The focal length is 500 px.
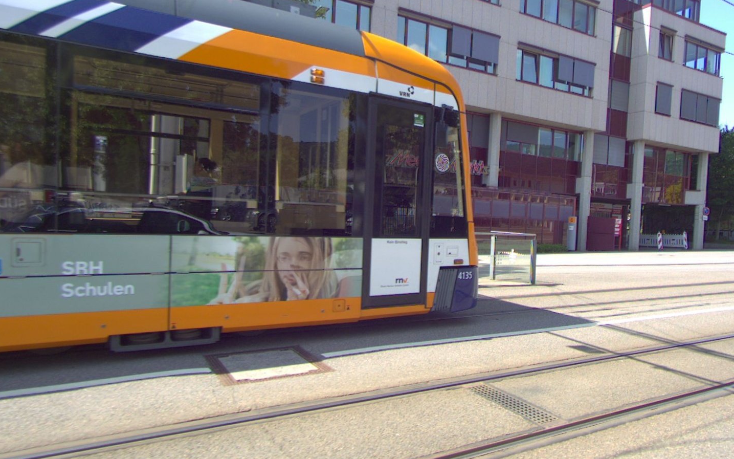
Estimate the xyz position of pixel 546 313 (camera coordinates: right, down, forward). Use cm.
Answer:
(252, 114, 701)

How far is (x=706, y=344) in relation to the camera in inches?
223

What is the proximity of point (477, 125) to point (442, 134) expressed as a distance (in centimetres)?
60

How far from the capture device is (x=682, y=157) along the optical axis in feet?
119

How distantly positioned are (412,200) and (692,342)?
3.76 metres

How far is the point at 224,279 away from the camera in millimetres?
4653

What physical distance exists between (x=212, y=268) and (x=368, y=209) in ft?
5.63

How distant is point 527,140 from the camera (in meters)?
29.9

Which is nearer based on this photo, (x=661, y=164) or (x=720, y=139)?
(x=661, y=164)

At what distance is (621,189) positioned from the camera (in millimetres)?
33363

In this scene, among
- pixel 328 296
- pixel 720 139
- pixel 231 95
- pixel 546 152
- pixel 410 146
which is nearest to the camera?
pixel 328 296

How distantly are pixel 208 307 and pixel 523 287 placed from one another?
6630 mm

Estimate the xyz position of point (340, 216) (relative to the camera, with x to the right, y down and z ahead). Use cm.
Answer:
(-33, -16, 644)

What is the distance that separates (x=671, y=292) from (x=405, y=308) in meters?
6.65

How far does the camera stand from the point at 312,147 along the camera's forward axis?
7.27 m

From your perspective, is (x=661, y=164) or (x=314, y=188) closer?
(x=314, y=188)

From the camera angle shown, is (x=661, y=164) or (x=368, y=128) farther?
(x=661, y=164)

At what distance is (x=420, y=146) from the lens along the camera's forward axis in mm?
7131

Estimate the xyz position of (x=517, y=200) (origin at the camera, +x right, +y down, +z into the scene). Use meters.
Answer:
(8.05, -1.49, 26.55)

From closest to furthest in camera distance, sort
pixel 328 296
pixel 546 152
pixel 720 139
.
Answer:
1. pixel 328 296
2. pixel 546 152
3. pixel 720 139

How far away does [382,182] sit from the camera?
5.46 m

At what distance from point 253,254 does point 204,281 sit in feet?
1.62

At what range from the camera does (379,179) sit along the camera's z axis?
5.47 metres
